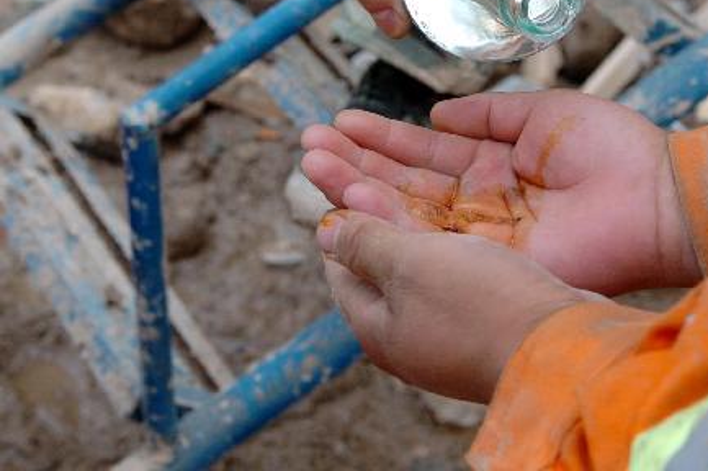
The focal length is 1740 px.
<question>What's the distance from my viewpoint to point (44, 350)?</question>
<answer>1.38 m</answer>
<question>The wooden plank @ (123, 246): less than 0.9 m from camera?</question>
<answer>no</answer>
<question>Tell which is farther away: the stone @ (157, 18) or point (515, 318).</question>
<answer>the stone @ (157, 18)</answer>
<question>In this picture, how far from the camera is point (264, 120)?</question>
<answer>1.58 m</answer>
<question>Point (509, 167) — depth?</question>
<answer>1.05 m</answer>
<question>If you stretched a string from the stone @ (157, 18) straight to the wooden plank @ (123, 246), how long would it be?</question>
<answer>0.37 m</answer>
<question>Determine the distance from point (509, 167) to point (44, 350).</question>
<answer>0.51 m</answer>
